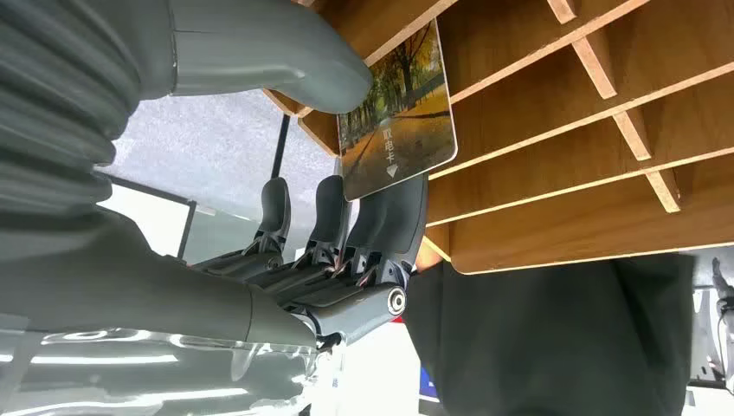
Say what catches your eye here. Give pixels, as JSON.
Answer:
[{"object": "card", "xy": [397, 113]}]

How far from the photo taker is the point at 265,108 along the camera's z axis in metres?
1.67
